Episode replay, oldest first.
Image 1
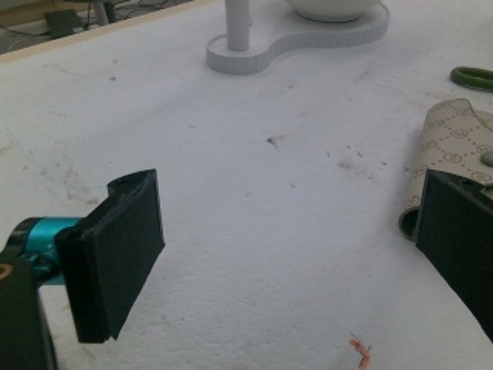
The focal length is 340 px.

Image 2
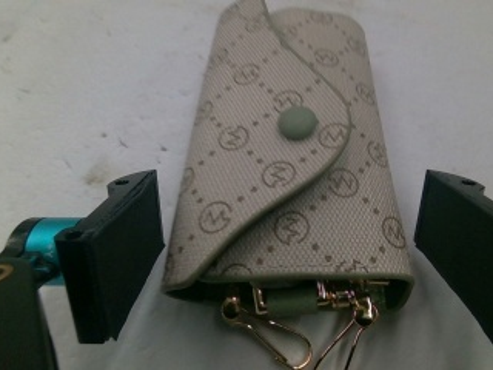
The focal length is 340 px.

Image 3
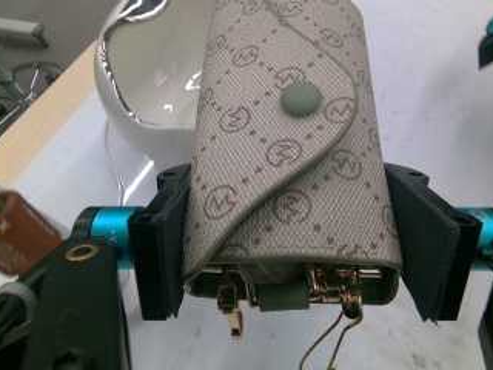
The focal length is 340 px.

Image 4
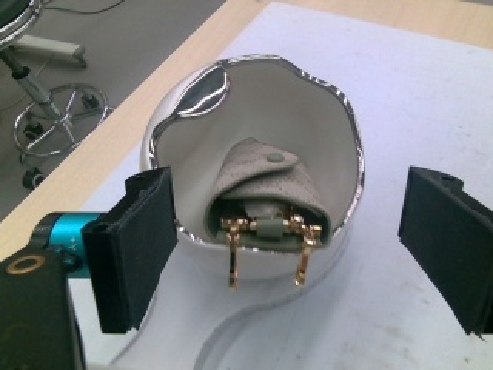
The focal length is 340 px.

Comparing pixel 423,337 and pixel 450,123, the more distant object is pixel 450,123.
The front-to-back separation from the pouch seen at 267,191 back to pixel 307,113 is 2.5in.
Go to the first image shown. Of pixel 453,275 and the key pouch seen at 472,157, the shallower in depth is pixel 453,275.
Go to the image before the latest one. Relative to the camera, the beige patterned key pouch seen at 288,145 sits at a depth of 3.0in.
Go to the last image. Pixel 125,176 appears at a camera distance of 11.9in.
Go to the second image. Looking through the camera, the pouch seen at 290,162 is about 3.3in away.
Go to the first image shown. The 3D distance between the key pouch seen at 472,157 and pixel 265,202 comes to 4.3in.
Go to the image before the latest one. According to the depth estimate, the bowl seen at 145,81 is 9.3in from the camera.
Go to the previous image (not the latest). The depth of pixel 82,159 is 11.7in.
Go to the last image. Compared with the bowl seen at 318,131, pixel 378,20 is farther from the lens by 6.8in.
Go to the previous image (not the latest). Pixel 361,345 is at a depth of 8.0in.
